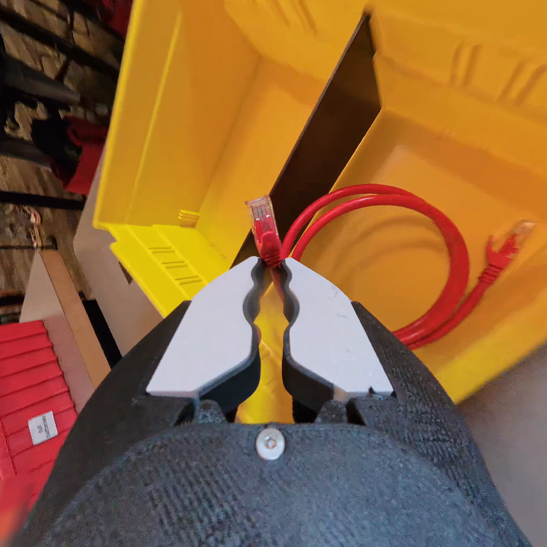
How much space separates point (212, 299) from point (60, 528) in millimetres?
66

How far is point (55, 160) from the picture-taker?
5.141ft

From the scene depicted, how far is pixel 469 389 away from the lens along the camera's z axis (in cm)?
12.6

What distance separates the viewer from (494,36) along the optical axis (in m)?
0.089

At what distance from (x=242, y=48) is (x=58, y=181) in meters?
2.999

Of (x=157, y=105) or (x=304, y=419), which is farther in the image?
(x=157, y=105)

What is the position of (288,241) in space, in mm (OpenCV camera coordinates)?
(10, -21, 161)

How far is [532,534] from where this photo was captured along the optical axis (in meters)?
0.155

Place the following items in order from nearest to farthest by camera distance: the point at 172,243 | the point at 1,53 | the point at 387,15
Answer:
the point at 387,15 < the point at 172,243 < the point at 1,53

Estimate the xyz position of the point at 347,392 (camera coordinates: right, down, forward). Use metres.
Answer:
(0.019, 0.031, 0.063)

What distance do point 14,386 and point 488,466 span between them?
2.086ft

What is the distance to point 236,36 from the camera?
0.659 feet

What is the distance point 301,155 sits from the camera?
0.469 feet

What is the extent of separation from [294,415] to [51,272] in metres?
0.527

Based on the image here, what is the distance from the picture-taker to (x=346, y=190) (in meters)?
0.160

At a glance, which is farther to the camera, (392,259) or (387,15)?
(392,259)

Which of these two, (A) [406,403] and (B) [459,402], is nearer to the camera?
(A) [406,403]

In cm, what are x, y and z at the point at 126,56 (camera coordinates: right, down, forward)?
(-10.2, -15.0, 17.1)

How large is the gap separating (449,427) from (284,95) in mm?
254

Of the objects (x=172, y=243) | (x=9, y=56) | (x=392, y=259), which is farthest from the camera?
(x=9, y=56)

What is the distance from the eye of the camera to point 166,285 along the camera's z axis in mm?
202

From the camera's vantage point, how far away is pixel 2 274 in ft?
12.511

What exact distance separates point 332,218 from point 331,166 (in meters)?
0.044
